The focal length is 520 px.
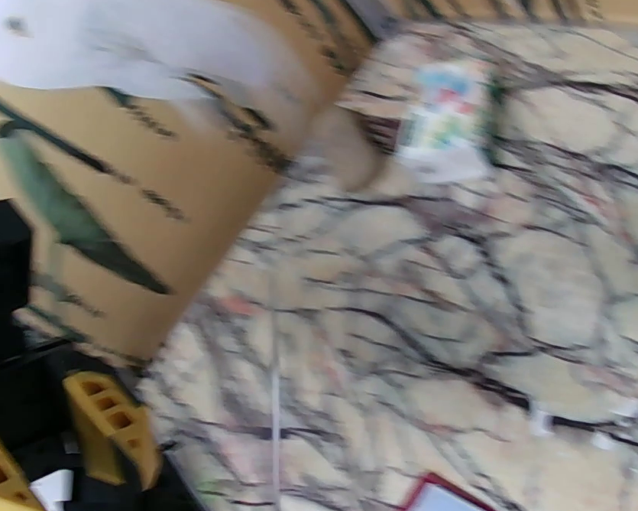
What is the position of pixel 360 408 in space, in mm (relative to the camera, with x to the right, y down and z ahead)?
(39, 141, 463)

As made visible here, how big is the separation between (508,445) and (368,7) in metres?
0.727

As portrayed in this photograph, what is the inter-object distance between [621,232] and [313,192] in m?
0.405

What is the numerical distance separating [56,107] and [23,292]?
48.3 centimetres

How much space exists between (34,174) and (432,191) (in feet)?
1.643

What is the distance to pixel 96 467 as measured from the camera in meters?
0.221

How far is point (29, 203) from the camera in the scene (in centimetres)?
60.0

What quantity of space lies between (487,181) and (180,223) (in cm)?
44.6

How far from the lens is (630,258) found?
14.39 inches

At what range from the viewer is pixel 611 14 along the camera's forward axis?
0.494 m

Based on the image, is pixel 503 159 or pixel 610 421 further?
pixel 503 159

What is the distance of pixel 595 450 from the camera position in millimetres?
310

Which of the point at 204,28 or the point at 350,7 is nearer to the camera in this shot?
the point at 204,28

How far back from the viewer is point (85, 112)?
24.09 inches

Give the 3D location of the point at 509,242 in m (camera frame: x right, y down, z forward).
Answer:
(0.177, -0.012, 0.454)

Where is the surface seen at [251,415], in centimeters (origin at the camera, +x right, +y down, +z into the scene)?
(-7.2, 17.5, 53.9)

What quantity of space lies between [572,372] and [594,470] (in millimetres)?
82

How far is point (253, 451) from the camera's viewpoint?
510mm

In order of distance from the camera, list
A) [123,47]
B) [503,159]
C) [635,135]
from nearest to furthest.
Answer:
[635,135] < [503,159] < [123,47]

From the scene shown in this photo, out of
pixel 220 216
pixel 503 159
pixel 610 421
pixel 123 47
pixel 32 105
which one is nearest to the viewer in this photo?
pixel 610 421

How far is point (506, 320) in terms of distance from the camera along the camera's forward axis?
0.415m

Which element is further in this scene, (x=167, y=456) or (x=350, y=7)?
(x=350, y=7)

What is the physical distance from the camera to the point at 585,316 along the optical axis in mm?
370
